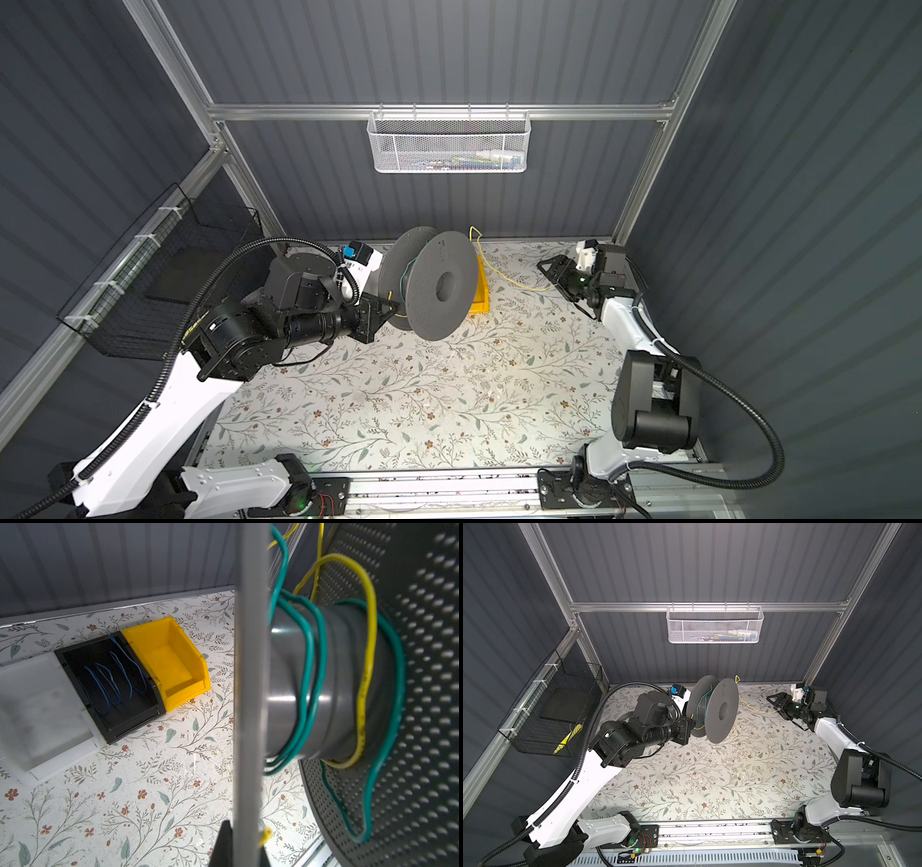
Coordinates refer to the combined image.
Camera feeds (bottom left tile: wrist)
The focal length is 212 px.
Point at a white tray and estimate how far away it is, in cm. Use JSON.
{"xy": [30, 704], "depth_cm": 40.2}
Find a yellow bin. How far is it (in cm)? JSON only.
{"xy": [170, 659], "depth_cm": 53.8}
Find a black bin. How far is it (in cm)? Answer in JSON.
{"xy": [72, 659], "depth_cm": 40.3}
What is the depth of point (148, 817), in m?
0.391
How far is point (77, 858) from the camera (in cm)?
33.9
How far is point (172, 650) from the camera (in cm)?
54.9
